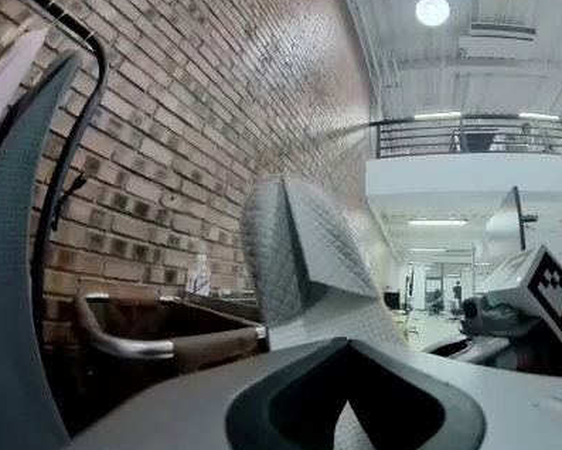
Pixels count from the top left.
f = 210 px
Input: Quick one: depth of point [183, 348]? Tell me briefly.
Output: The range from the camera to point [183, 348] is 0.26m.
Input: Find the distance between point [438, 269] and the camera. Tell me briefly.
Output: Point [438, 269] has a depth from the camera of 4.22m.
Input: Looking at this photo, what's the depth of point [411, 166]? Tell me briefly.
Output: Measured from the camera, point [411, 166] is 2.62m away.
Input: Is point [456, 269] more than 9m from where the picture was taken?
Output: no
Input: Is point [460, 210] or point [196, 200] the nearer one? Tell me briefly.
Output: Between point [460, 210] and point [196, 200], the one closer to the camera is point [196, 200].
Input: Tell me the distance between point [196, 200] and point [456, 269]. Tell me briefly.
Output: Measured in 3D, the distance from point [196, 200] to point [456, 269] is 5.64m.
